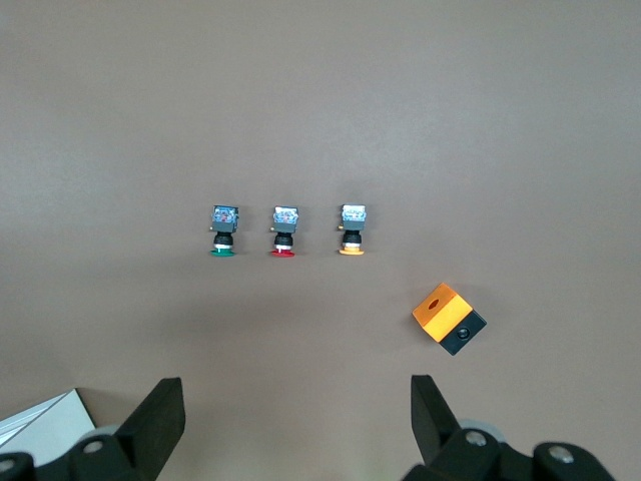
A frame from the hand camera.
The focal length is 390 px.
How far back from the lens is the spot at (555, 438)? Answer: 26.8 in.
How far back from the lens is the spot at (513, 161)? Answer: 24.0 in.
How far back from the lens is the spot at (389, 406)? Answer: 26.5 in.
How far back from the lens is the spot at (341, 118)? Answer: 23.7 in.
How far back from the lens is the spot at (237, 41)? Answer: 23.0 in.
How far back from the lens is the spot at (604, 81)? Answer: 23.3 in.
